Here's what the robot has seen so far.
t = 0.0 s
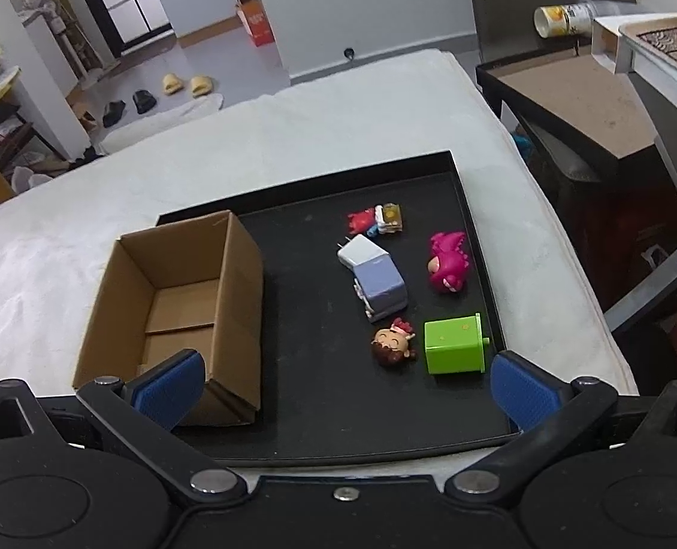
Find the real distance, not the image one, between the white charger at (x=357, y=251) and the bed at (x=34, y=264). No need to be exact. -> About 63 centimeters.
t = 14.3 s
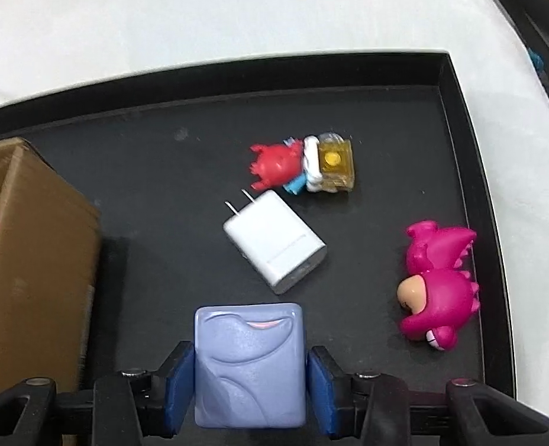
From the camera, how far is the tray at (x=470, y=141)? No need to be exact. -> About 24 centimeters.
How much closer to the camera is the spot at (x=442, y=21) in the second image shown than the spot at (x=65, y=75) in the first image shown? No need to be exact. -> 223 centimeters.
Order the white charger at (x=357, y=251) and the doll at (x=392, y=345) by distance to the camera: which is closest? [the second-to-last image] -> The doll.
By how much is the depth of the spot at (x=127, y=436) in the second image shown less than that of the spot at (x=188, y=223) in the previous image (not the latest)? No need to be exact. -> 39 centimeters.
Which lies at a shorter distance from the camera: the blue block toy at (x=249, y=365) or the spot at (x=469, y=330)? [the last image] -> The blue block toy at (x=249, y=365).
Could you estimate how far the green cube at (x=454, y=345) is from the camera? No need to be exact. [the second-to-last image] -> About 36 centimeters.
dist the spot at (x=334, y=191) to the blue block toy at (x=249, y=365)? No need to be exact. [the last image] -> About 16 centimeters.
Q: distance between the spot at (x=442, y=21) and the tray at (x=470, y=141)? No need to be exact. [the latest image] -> About 16 centimeters.
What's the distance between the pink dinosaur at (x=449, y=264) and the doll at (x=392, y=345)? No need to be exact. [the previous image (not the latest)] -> About 10 centimeters.
